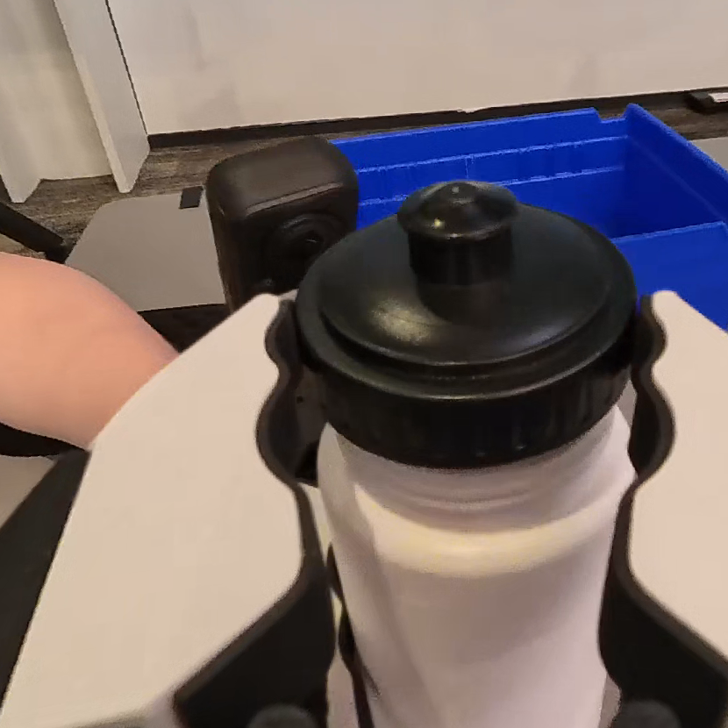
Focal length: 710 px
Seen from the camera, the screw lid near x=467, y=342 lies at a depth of 11.5 cm.
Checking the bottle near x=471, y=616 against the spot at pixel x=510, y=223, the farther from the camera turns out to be the bottle near x=471, y=616.
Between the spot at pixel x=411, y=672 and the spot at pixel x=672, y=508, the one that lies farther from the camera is the spot at pixel x=411, y=672.
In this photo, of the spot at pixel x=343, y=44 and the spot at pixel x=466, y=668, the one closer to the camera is the spot at pixel x=466, y=668.
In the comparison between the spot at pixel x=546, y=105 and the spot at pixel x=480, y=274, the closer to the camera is the spot at pixel x=480, y=274.
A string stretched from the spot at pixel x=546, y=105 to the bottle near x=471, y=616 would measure 306.1 cm.
